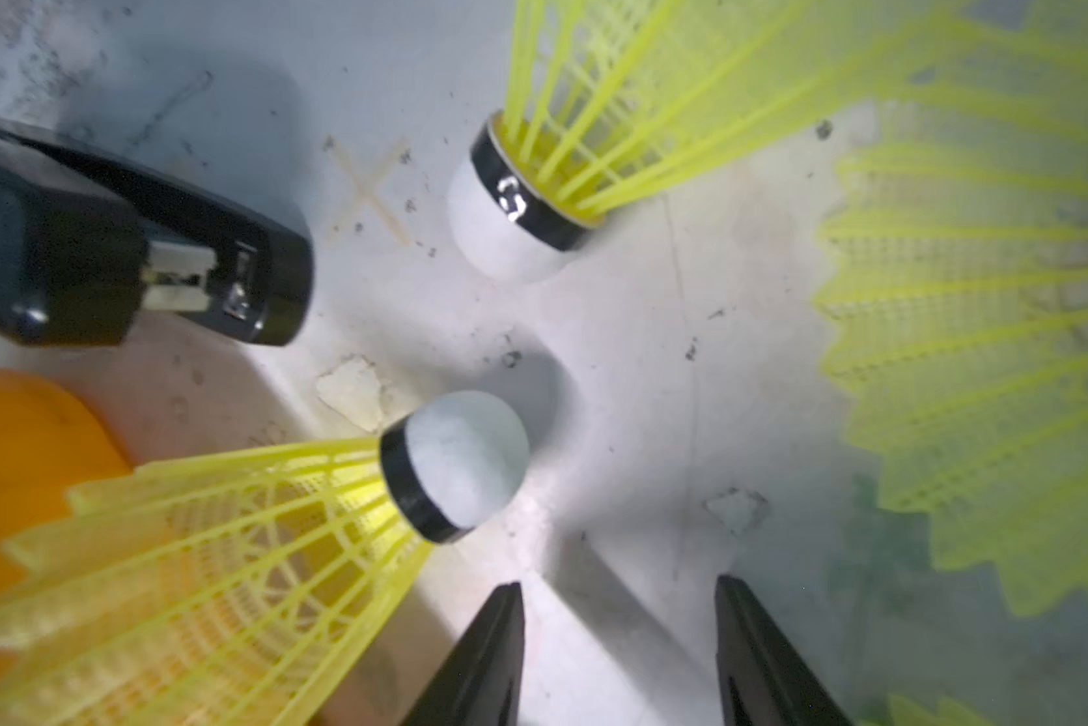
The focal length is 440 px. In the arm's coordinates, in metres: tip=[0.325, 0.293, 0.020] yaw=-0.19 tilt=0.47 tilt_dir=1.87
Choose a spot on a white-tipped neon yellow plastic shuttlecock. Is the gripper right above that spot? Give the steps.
White-tipped neon yellow plastic shuttlecock: at (1025, 296)
Spot straight below the gripper: (615, 574)
Gap right in the picture ≈ 0.077 m
Gap up in the picture ≈ 0.061 m
Picture right, in the arm's axes = (cos(yaw), sin(yaw)) = (cos(-0.19), sin(-0.19)) = (0.982, -0.189)
Picture up, in the arm's axes = (-sin(yaw), cos(yaw)) = (0.189, 0.982)
Move = gap right * picture right + gap up * picture up = 0.077 * (0.982, -0.189) + 0.061 * (0.189, 0.982) = (0.087, 0.045) m
Goal = tip + move = (0.325, 0.293) + (0.087, 0.045) = (0.412, 0.338) m
Distance to move = sqrt(0.087^2 + 0.045^2) = 0.098 m
Lined up (within 0.02 m)? 0.098 >= 0.02, so no
